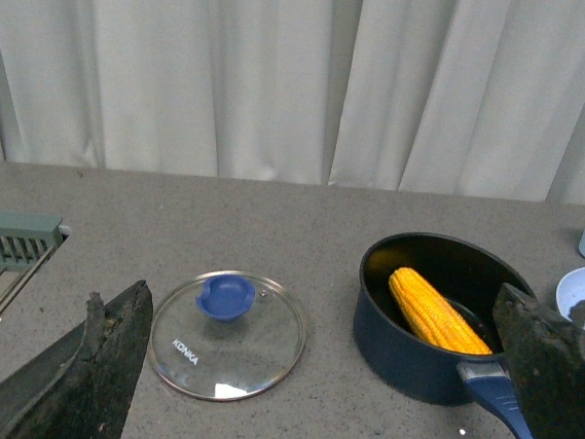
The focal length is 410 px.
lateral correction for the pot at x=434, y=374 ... right
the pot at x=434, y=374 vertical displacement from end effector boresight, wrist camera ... down by 230 millimeters
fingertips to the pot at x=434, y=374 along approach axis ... 165 millimeters
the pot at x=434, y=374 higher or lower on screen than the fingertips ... lower
